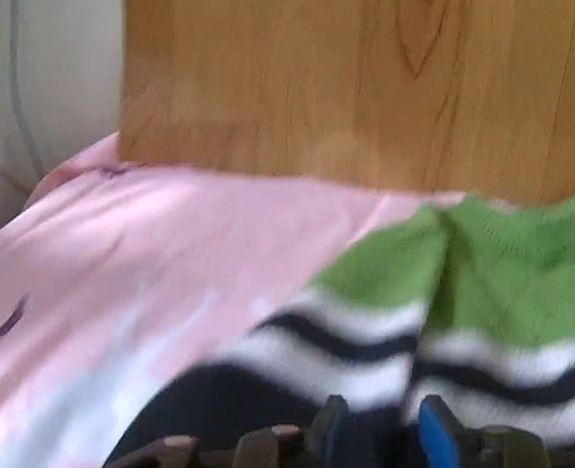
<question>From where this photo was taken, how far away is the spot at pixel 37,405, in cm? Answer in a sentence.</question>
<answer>Measured from the camera, the spot at pixel 37,405 is 20.3 centimetres away.</answer>
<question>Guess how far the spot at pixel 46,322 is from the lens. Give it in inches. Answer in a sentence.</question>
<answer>Relative to the camera, the spot at pixel 46,322 sits at a depth of 10.0 inches.</answer>
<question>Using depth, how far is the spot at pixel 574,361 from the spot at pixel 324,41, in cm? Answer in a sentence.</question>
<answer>Taking depth into account, the spot at pixel 574,361 and the spot at pixel 324,41 are 30.5 centimetres apart.</answer>
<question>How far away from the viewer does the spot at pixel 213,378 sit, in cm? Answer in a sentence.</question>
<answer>The estimated depth of the spot at pixel 213,378 from the camera is 20.3 centimetres.</answer>
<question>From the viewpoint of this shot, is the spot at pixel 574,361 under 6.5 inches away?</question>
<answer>no</answer>
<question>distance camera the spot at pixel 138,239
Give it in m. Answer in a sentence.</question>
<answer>The distance between the lens and the spot at pixel 138,239 is 0.333 metres.</answer>
